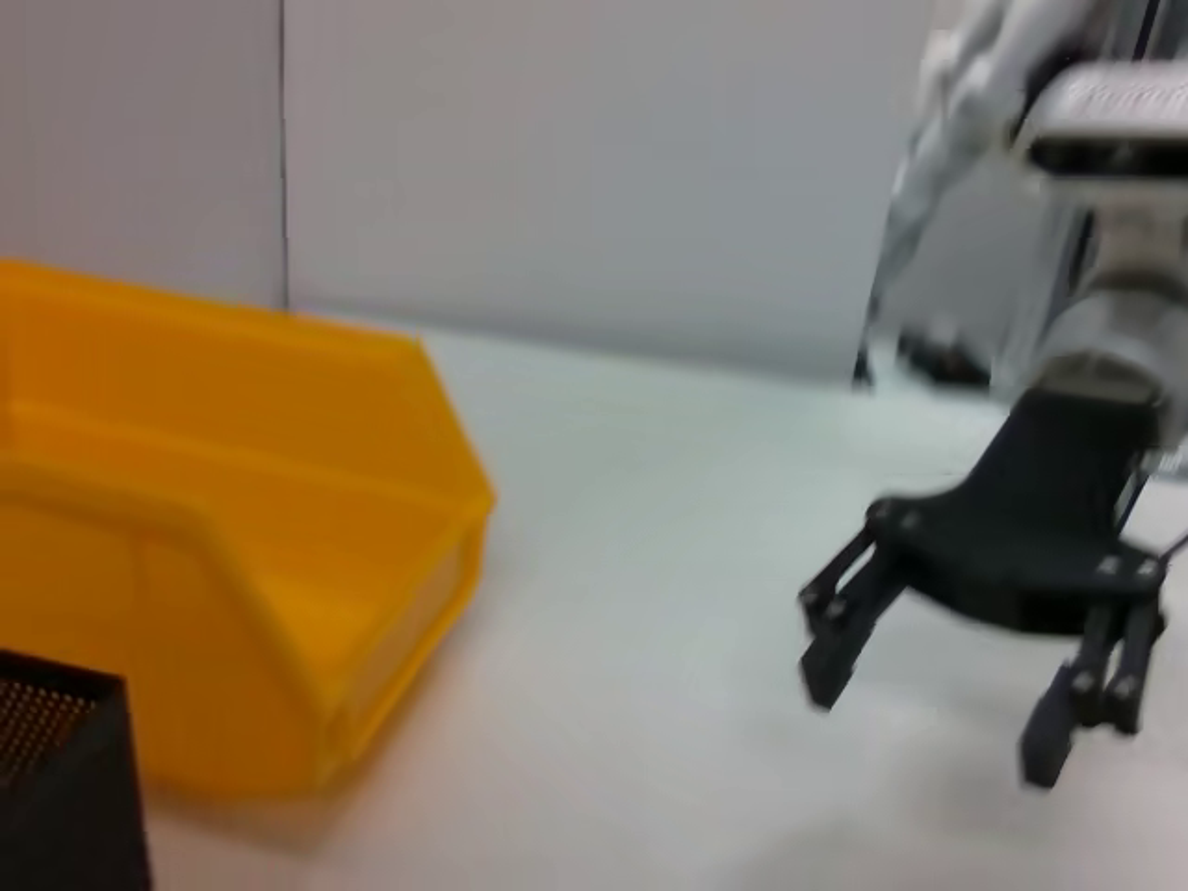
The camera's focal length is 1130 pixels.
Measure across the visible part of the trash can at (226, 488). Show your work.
Physical size ≈ 17.4 cm
Endpoints: (167, 793), (261, 310)
Apparent size = √((261 - 167)² + (793 - 310)²) = 492 px
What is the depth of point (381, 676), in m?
0.360
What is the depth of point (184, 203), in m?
0.632
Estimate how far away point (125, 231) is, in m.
0.576
